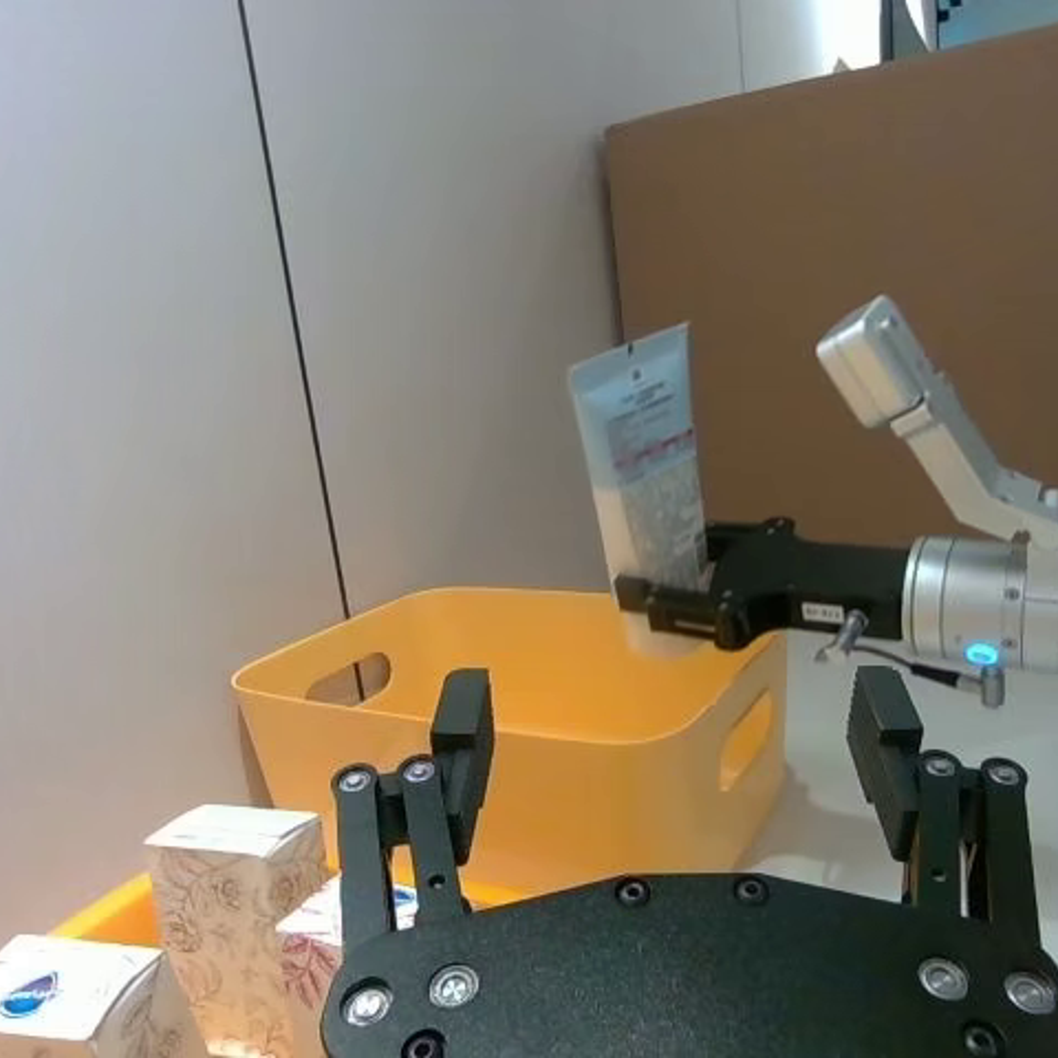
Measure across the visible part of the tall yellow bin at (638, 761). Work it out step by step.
Real size ≈ 30.3 cm
Edge pixels: (252, 735), (781, 750)
Apparent size = √((781 − 252)² + (750 − 735)²) = 529 px
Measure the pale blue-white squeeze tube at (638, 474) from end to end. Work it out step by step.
Real size ≈ 11.8 cm
Edge pixels: (627, 344), (647, 577)
Apparent size = √((647 − 627)² + (577 − 344)²) = 234 px
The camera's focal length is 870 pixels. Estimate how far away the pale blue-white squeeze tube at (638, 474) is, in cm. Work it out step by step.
Depth = focal length × real size / apparent size = 870 × 11.8 / 234 = 43.9 cm
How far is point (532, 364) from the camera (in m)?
0.795
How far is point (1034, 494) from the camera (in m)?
0.355
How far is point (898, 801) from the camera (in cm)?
15.8
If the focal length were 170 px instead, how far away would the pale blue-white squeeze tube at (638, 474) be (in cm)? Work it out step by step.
Depth = focal length × real size / apparent size = 170 × 11.8 / 234 = 8.6 cm
